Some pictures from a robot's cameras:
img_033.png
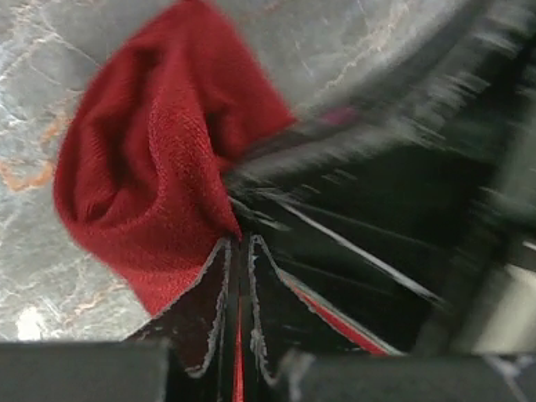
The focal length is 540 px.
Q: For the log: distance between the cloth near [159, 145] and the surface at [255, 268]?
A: Estimated: 4.2 centimetres.
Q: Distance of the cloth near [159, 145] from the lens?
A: Close to 13.8 centimetres.
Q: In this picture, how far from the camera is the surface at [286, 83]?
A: Roughly 19.4 centimetres from the viewpoint.
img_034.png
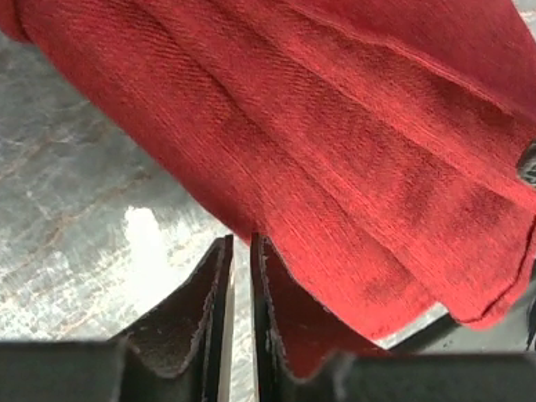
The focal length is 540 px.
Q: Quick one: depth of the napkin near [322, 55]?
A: It's 12.3 centimetres away.
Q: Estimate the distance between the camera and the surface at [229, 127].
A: I'd say 12.4 centimetres.
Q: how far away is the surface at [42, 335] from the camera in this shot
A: Approximately 15.1 centimetres.
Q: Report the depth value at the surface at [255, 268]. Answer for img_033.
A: Somewhere near 12.1 centimetres.
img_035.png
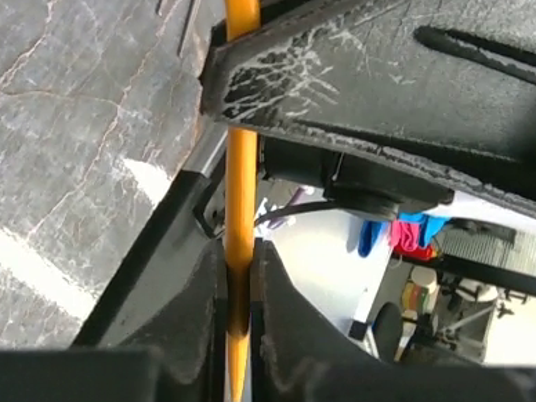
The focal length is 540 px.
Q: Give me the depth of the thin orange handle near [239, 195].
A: It's roughly 11.0 centimetres from the lens.
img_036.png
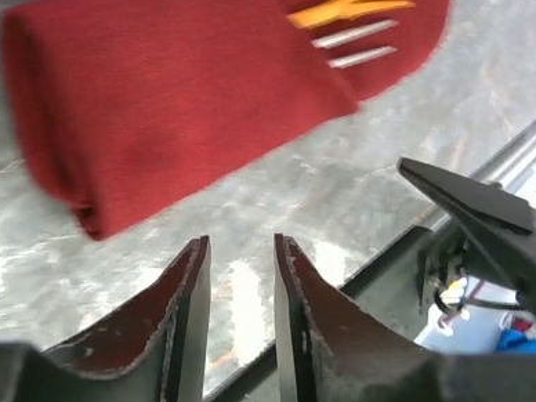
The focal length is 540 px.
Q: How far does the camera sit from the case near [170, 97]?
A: 18.5 centimetres.
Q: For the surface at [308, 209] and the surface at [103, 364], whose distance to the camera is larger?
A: Probably the surface at [308, 209].
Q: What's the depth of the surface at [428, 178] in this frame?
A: I'd say 24.8 centimetres.
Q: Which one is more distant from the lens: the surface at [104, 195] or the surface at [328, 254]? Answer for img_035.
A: The surface at [328, 254] is the more distant one.
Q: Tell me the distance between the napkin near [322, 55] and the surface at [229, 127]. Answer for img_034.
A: They're about 2.7 centimetres apart.
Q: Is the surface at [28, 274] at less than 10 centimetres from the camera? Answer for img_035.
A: No.
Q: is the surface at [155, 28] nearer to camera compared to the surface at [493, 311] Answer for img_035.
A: Yes.
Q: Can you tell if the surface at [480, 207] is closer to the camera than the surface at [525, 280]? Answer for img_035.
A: Yes.
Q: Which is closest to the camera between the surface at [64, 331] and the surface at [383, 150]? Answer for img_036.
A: The surface at [64, 331] is closer to the camera.
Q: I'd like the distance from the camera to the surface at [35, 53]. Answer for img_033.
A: That's 16.1 centimetres.
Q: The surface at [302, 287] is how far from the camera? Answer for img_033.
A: Roughly 15.0 centimetres from the viewpoint.
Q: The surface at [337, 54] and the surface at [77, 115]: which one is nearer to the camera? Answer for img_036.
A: The surface at [77, 115] is the nearer one.
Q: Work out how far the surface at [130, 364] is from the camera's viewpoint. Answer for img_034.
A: Maybe 4.0 centimetres.
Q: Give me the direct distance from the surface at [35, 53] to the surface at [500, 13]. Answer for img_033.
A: About 13.3 centimetres.
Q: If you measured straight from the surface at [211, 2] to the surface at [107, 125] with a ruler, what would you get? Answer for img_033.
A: About 5.8 centimetres, straight-line.
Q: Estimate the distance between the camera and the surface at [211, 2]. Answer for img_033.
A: Around 17.5 centimetres.
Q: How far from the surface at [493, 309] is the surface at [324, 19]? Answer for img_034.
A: Roughly 12.8 centimetres in a straight line.
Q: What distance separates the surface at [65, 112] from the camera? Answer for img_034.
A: The camera is 12.0 centimetres from the surface at [65, 112].
